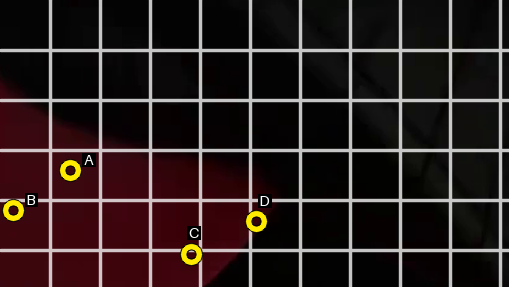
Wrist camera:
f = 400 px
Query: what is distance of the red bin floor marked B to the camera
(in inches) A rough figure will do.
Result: 6
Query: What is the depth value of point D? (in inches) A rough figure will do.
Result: 6
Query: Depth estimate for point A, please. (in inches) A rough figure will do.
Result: 6
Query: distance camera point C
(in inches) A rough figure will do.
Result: 6
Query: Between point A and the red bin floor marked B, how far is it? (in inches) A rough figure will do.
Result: 1
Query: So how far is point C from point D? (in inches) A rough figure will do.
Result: 1
